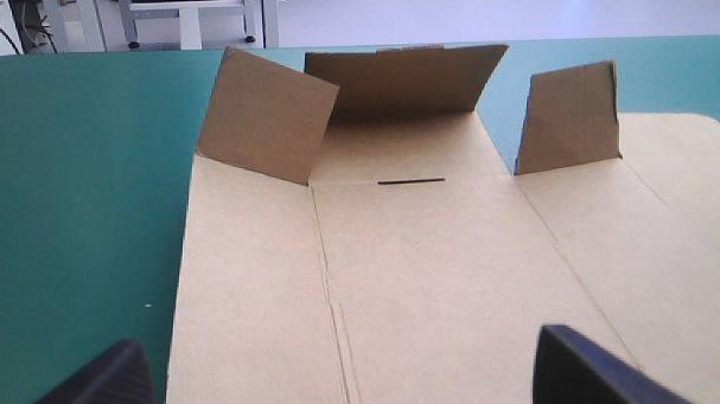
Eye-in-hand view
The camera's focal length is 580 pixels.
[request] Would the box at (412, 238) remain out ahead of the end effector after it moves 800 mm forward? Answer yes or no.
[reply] no
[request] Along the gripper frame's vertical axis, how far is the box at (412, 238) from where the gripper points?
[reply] down by 101 mm
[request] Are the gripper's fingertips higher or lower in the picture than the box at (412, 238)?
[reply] lower
